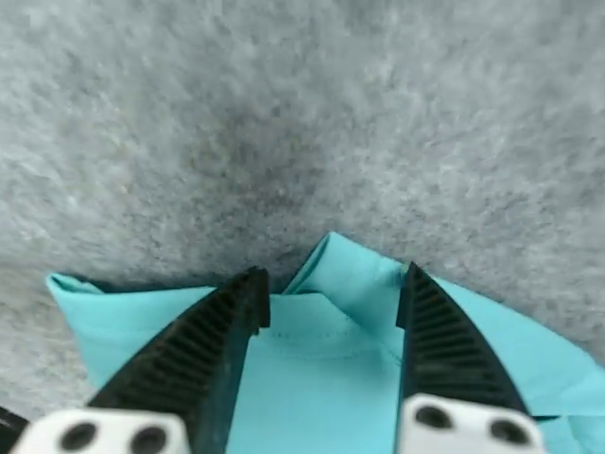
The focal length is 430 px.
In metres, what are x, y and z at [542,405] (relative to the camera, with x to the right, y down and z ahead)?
(0.088, 0.066, 0.154)

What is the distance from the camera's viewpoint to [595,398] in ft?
0.51

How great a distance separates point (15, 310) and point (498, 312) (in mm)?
178

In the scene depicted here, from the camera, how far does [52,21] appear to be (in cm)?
9.9

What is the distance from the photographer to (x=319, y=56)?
0.10 m

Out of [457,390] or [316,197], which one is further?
[316,197]

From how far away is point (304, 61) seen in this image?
99 mm

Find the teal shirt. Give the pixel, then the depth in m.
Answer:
(322, 370), 0.163 m

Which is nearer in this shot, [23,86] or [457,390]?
[457,390]

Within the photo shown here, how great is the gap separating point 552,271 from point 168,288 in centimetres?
12.4

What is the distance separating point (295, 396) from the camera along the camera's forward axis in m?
0.18

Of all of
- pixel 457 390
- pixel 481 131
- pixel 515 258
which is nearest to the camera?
pixel 457 390

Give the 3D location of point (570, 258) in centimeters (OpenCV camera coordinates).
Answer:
(7.9, 1.1, 12.5)

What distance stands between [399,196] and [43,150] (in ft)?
0.33

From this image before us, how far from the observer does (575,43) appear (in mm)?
90

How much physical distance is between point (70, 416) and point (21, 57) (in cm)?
8.4

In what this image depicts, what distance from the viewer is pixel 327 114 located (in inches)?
4.18

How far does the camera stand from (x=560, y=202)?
0.11 metres
